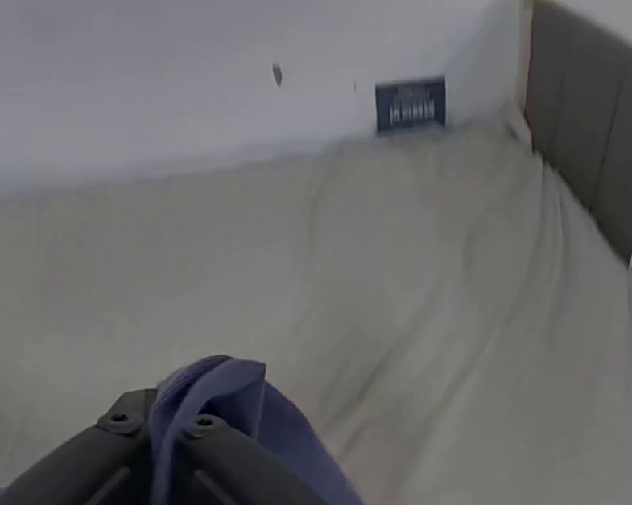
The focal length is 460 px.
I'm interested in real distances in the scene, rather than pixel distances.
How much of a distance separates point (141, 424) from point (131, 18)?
966 millimetres

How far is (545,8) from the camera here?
2.588 ft

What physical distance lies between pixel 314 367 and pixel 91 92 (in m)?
0.79

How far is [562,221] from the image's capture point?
0.80 metres

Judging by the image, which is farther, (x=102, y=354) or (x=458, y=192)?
(x=458, y=192)

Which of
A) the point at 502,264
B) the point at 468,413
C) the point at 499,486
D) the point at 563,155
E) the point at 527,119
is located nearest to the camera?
the point at 499,486

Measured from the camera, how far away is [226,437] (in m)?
0.09

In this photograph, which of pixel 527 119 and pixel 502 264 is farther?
pixel 527 119

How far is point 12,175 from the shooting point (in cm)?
101.5

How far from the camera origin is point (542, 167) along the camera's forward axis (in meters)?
0.91

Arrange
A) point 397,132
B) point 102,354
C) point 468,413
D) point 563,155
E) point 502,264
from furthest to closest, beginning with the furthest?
1. point 397,132
2. point 563,155
3. point 502,264
4. point 102,354
5. point 468,413

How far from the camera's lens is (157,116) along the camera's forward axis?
3.228ft

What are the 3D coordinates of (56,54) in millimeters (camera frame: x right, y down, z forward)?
(-561, -448, 837)

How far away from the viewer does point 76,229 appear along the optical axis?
87.8 centimetres

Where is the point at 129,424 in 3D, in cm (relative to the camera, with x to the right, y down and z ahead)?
(-4.0, 4.0, 9.4)

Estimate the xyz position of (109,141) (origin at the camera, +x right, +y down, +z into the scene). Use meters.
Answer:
(-0.492, -0.270, 1.003)

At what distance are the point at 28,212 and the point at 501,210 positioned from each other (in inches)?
40.88

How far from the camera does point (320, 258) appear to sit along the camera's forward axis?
79.1 cm

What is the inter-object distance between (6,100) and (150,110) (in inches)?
14.76

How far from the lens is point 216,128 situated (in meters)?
1.03

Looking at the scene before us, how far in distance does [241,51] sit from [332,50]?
0.20m

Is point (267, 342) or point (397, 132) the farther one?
point (397, 132)

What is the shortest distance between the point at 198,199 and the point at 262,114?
259 mm
